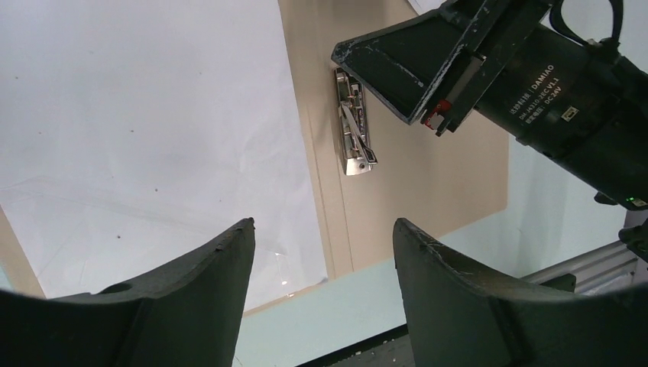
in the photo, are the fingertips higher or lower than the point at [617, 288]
In the photo, the fingertips appear higher than the point at [617, 288].
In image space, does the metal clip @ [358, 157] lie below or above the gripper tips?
In the picture, the metal clip @ [358, 157] is above the gripper tips.
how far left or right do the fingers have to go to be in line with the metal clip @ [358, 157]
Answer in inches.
Should be 1.7 inches to the right.
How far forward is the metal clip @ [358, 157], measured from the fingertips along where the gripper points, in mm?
136 millimeters along the approach axis.
